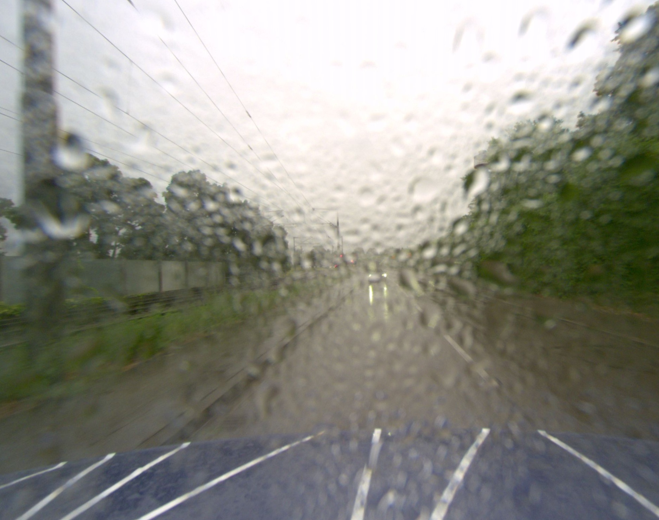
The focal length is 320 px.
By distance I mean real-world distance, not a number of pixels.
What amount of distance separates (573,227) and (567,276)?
1666 millimetres

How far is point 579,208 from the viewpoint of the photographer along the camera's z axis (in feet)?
29.3

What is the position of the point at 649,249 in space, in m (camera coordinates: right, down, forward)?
(7.69, -0.27, 6.58)

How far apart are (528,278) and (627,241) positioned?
17.8ft

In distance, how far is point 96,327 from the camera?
5242 millimetres

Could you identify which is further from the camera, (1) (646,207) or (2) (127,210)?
(2) (127,210)

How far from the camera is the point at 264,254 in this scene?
4529 cm

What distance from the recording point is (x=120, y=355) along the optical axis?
16.7 ft

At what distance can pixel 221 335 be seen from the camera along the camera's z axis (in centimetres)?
801

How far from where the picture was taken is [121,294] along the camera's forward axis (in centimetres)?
1684

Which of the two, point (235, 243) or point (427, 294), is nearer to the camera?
point (427, 294)

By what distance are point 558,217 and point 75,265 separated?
60.5ft

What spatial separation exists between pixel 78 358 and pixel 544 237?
1338cm

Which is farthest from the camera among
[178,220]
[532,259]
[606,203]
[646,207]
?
[178,220]

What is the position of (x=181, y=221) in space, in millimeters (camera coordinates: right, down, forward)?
(-10805, -2884, 26297)

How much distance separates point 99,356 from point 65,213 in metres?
13.7

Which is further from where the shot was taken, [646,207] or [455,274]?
[455,274]

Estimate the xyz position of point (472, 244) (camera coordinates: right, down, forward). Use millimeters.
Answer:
(9717, -1047, 20319)

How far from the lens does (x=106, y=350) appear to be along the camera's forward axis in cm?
522

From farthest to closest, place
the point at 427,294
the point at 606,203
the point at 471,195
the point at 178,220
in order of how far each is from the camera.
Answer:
1. the point at 471,195
2. the point at 178,220
3. the point at 427,294
4. the point at 606,203

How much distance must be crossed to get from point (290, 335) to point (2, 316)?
1008 centimetres

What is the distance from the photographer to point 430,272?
40.4m

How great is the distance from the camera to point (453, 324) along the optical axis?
8.59 metres
